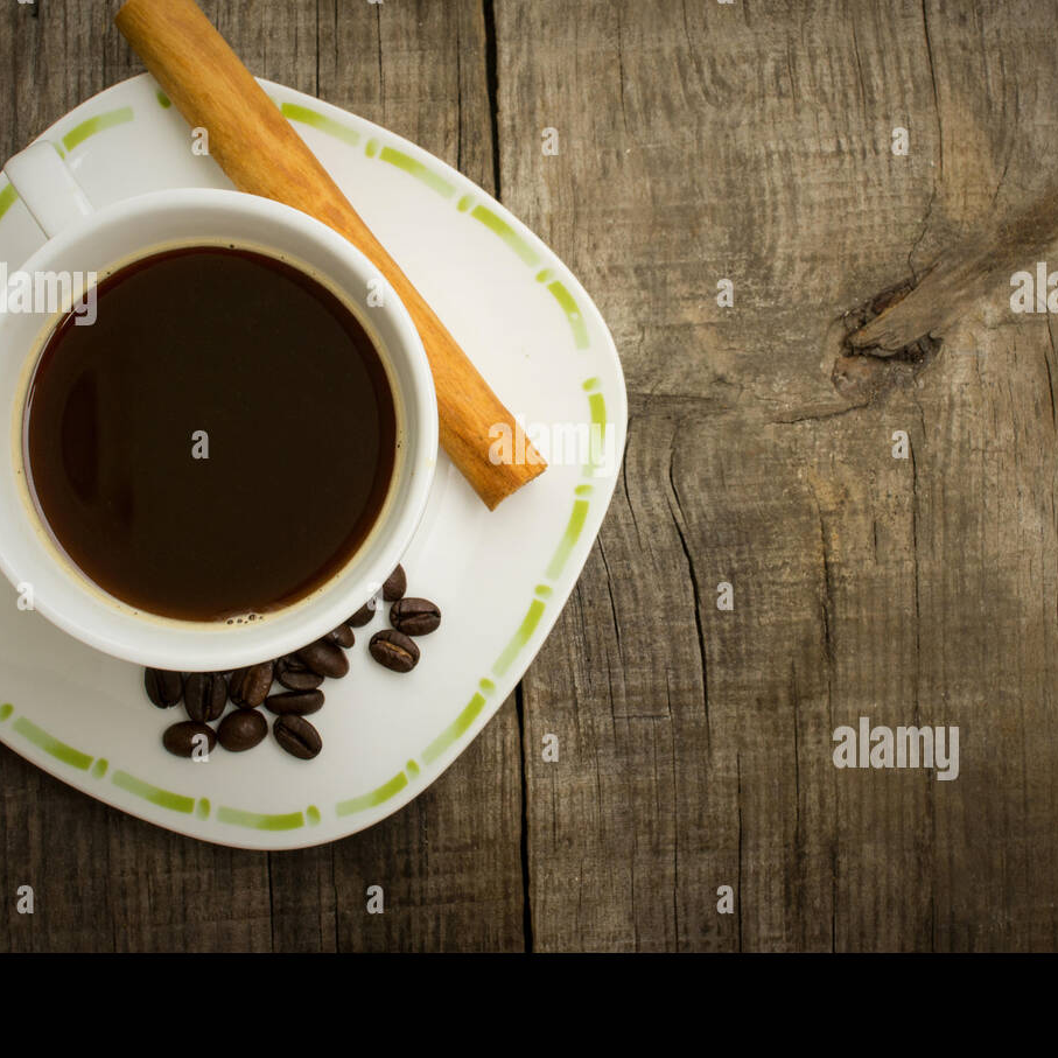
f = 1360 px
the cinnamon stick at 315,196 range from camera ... 26.1 cm
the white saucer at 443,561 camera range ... 27.0 cm
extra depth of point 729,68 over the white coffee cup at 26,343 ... 6.4 cm
